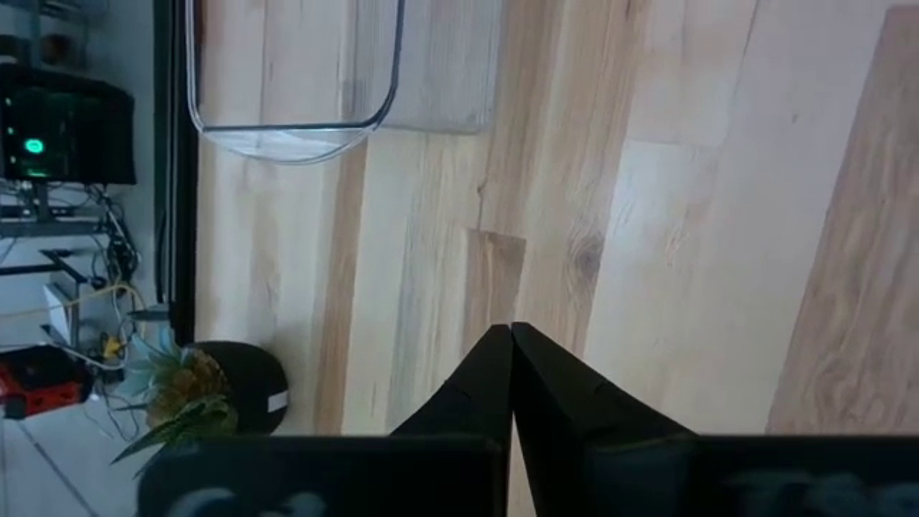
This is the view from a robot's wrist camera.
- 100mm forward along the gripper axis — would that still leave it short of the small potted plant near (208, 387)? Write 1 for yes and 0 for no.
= 1
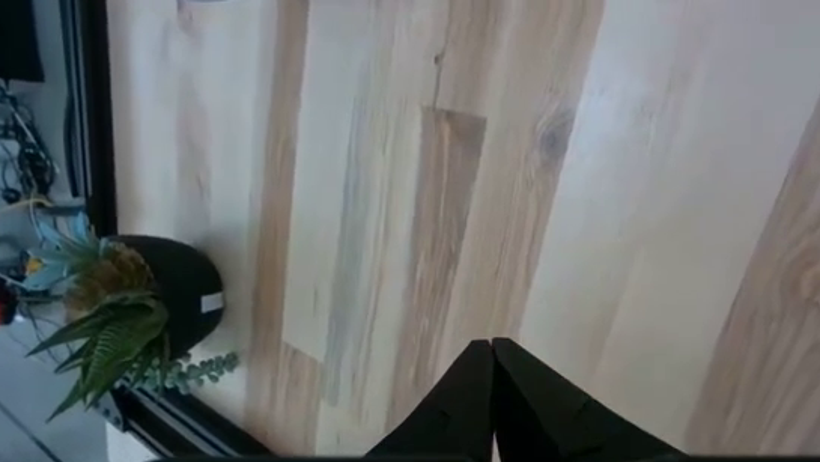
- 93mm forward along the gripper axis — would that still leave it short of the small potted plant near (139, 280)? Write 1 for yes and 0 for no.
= 1
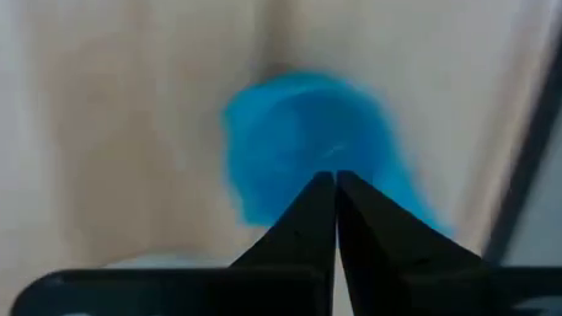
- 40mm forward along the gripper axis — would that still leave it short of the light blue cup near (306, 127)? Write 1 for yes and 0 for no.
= 1
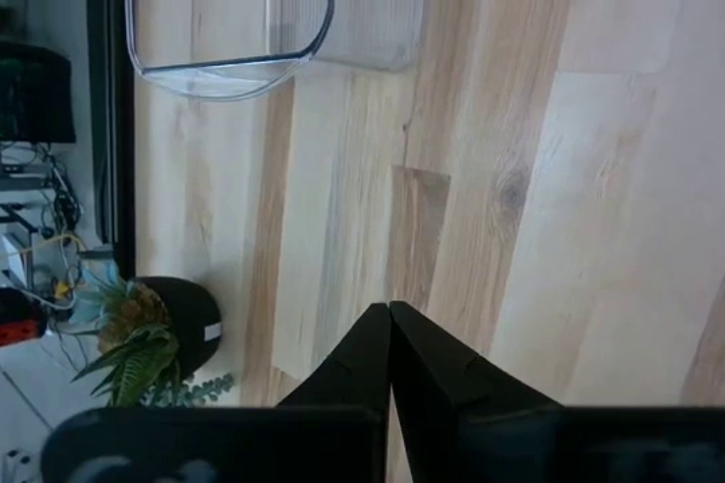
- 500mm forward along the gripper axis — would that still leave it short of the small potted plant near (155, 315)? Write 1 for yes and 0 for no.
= 0
